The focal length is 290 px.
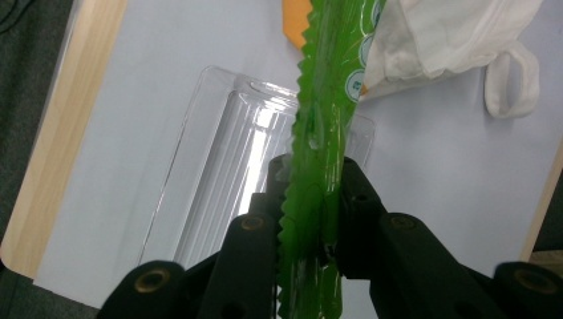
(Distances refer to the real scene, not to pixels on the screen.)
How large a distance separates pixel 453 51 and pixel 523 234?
0.686ft

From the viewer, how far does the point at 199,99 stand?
32.4 centimetres

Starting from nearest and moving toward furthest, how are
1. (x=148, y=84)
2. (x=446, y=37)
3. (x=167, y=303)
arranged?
1. (x=167, y=303)
2. (x=446, y=37)
3. (x=148, y=84)

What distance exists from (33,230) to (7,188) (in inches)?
46.36

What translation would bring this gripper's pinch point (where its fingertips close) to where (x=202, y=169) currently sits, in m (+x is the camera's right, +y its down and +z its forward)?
(-0.099, 0.003, 0.210)

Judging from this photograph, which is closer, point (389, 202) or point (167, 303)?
point (167, 303)

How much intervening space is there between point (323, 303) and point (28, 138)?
1525mm

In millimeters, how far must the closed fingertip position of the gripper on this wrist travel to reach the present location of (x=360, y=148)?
213

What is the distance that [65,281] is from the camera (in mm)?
335

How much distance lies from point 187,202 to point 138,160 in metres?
0.07

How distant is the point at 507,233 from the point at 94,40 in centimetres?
51.0

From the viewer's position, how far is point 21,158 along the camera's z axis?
1181 millimetres

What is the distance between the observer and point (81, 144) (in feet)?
1.10

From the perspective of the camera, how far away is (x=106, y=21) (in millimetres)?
333

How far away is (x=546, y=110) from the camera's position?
0.30m

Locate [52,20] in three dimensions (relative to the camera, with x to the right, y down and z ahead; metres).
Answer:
(-0.939, -0.569, 1.171)

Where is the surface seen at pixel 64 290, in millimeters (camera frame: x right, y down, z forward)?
(-255, 153, 335)

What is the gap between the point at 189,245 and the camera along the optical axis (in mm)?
325

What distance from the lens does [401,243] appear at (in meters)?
0.06

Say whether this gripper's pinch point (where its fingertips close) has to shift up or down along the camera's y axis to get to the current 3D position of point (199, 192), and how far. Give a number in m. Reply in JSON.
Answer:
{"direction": "down", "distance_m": 0.029}

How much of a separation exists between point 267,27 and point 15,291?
1412 mm

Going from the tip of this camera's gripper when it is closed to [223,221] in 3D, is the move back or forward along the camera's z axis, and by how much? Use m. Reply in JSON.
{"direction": "forward", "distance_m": 0.209}

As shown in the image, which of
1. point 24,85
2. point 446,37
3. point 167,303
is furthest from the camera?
point 24,85

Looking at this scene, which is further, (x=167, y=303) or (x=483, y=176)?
(x=483, y=176)

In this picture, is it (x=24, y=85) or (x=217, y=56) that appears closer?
(x=217, y=56)

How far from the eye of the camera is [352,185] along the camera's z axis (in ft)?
0.28

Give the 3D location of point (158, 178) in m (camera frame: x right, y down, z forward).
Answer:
(-0.140, 0.022, 0.328)
